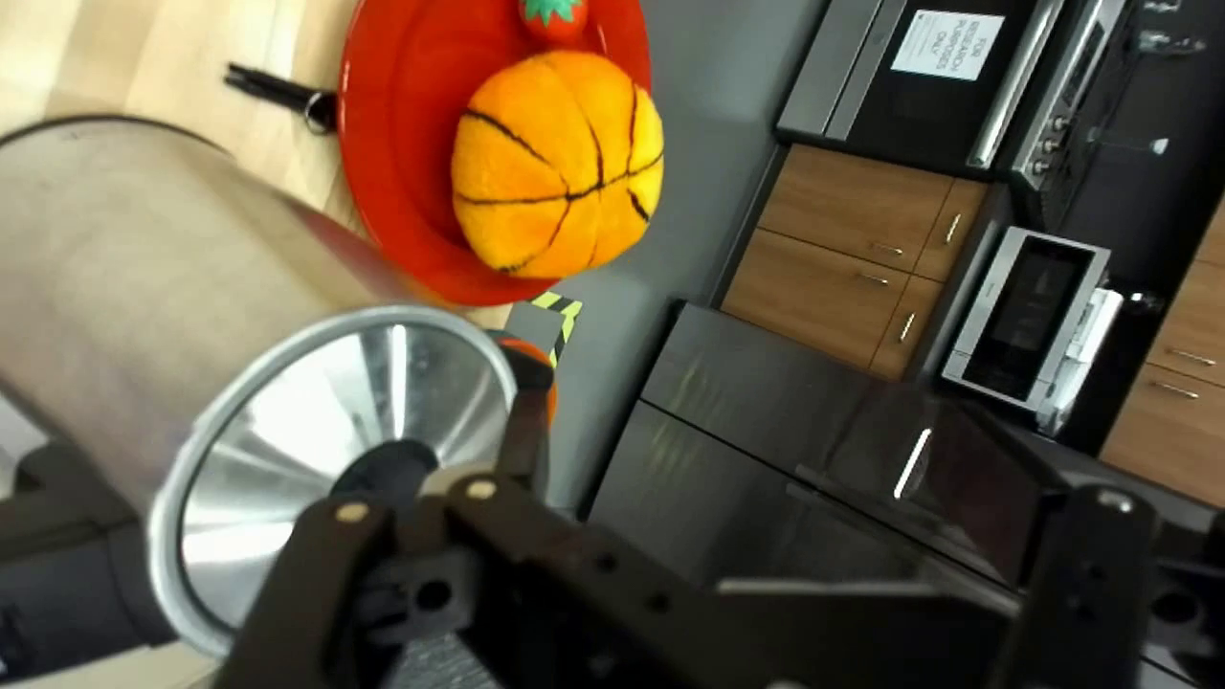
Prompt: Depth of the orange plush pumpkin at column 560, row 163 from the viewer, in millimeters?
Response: 398 mm.

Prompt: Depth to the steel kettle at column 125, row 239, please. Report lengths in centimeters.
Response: 21.5 cm.

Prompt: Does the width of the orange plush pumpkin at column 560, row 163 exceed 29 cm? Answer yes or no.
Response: No.

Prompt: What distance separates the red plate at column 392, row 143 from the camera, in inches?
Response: 16.1 in.

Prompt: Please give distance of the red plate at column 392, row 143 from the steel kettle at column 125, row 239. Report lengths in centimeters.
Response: 21.3 cm.

